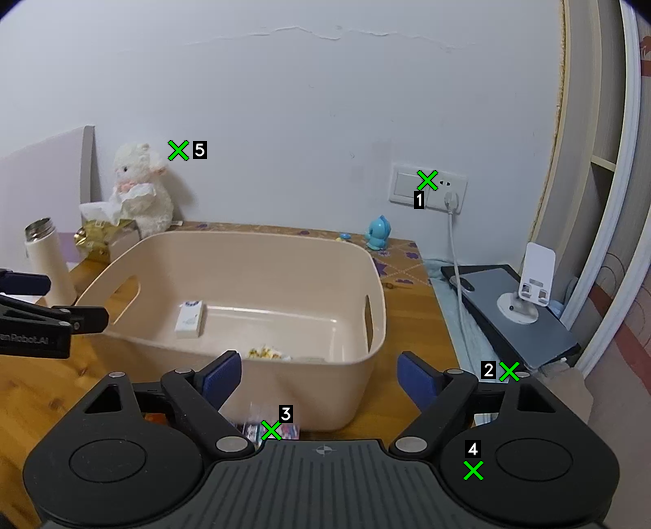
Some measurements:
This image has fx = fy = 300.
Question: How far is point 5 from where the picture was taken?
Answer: 0.61 m

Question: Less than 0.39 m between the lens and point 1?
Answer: no

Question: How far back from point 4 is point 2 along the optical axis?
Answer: 0.42 m

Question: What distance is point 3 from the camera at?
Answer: 0.25 m

